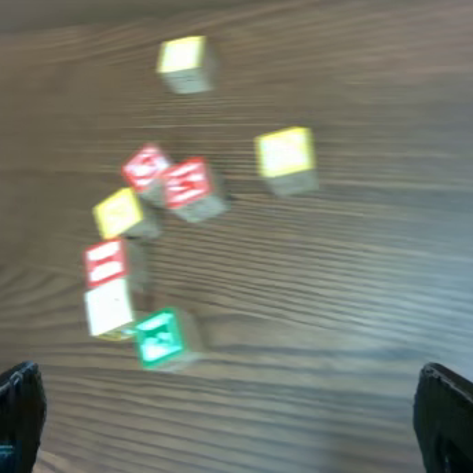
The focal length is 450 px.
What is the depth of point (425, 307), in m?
0.244
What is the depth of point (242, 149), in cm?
32.7
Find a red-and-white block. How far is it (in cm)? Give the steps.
Pixel: (195, 200)
Edge pixels: (183, 162), (201, 218)
Size in the image = sqrt((201 - 183)**2 + (218 - 162)**2) = 59 px
True size ~ 4.0 cm
Depth = focal length * true size / size in the image = 450 * 4.0 / 59 = 30.5 cm
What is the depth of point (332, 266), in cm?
27.2
